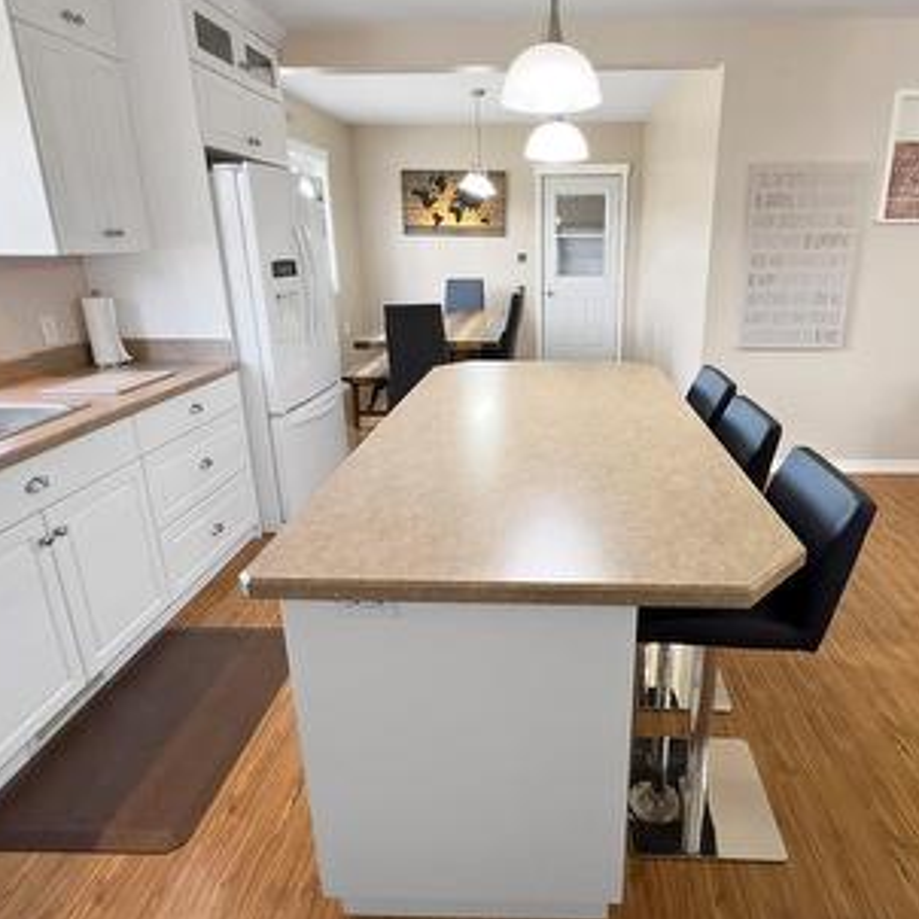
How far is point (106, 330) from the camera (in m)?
2.471
